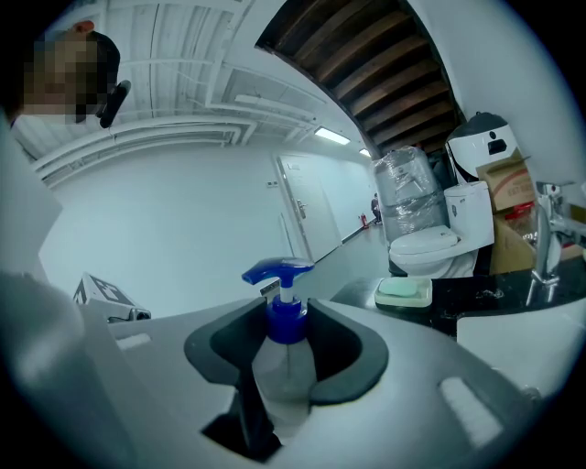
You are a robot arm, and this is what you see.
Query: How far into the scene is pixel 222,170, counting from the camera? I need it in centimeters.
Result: 172.4 centimeters
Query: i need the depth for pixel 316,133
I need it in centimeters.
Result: 225.7 centimeters
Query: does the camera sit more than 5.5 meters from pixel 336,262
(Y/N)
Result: N
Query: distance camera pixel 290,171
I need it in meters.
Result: 2.384 meters
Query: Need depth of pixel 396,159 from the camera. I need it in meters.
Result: 0.890 meters
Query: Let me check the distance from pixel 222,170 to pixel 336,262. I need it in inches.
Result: 88.9 inches
